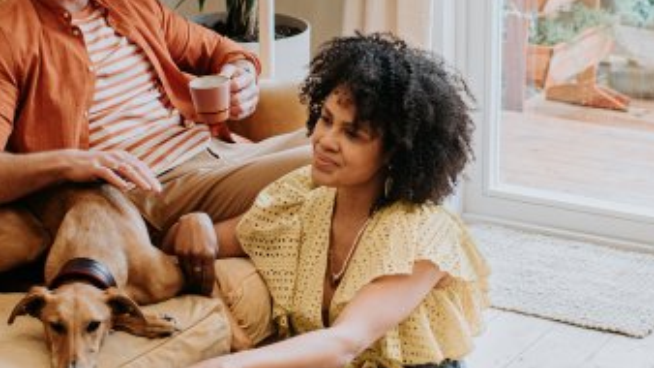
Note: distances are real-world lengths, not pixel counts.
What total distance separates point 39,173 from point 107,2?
538mm

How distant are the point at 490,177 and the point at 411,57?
195cm

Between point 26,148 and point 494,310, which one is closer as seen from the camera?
point 26,148

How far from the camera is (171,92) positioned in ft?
10.7

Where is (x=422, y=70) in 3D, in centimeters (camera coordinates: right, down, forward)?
(15, -18, 249)

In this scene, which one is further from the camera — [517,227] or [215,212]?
[517,227]

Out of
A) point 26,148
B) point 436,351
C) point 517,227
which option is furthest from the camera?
point 517,227

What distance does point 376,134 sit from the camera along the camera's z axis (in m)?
2.46

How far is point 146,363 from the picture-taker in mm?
2574

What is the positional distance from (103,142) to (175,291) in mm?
412

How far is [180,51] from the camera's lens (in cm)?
335

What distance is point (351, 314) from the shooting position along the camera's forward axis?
2433 millimetres

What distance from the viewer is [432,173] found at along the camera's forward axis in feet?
8.16

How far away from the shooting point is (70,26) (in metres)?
3.08

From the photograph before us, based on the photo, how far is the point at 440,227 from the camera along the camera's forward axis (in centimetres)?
250

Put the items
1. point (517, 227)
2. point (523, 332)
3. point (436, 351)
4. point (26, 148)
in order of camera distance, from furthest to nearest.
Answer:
point (517, 227), point (523, 332), point (26, 148), point (436, 351)

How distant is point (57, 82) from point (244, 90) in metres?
0.41

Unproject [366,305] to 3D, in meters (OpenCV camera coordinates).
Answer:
(0.06, 0.18, 2.44)

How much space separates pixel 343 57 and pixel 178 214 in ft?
2.44

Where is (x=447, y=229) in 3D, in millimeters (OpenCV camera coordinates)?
(192, 72, 2520)

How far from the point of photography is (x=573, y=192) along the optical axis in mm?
4323

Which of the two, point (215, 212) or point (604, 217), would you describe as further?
point (604, 217)

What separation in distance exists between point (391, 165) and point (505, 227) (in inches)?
76.4
